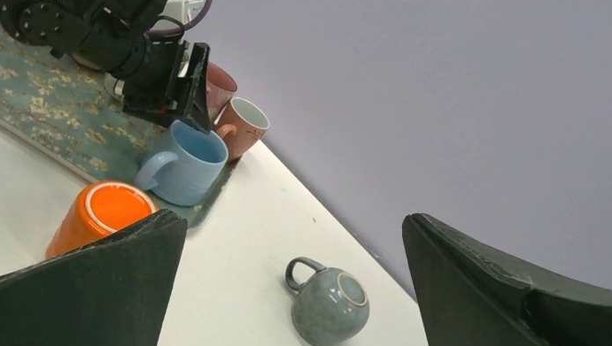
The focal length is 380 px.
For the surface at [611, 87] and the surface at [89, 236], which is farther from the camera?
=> the surface at [611, 87]
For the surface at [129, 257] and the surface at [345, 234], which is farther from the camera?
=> the surface at [345, 234]
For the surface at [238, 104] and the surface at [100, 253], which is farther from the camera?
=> the surface at [238, 104]
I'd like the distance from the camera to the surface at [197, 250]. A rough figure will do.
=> 51 centimetres
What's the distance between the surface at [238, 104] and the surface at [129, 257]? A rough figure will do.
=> 60 centimetres
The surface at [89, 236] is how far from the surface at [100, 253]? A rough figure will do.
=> 29 centimetres
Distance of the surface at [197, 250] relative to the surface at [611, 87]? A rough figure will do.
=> 66 centimetres
